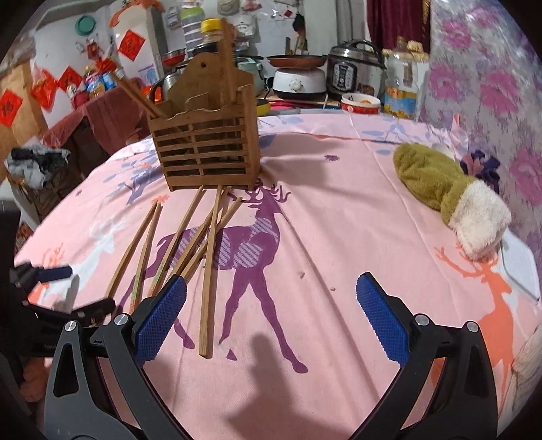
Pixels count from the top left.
<question>what is distance of the surface at (389, 173) to the camera</question>
<answer>About 0.281m.</answer>
<question>Estimate how far from the lens the surface at (432, 163) is.</question>
<answer>About 0.209m.</answer>
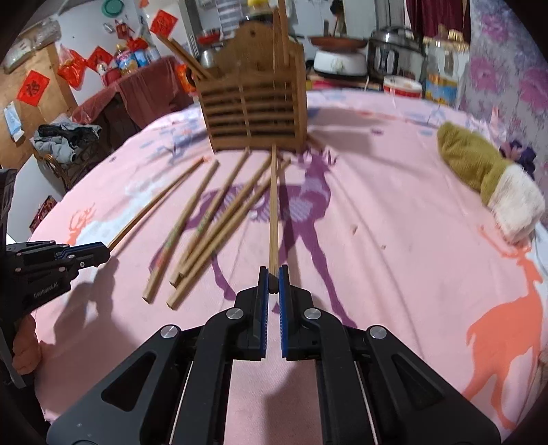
<question>what is distance of the surface at (278, 213) to the camera</question>
<answer>About 0.194m.</answer>
<question>Estimate how far from the lens the surface at (129, 221) is.</question>
<answer>About 0.206m.</answer>
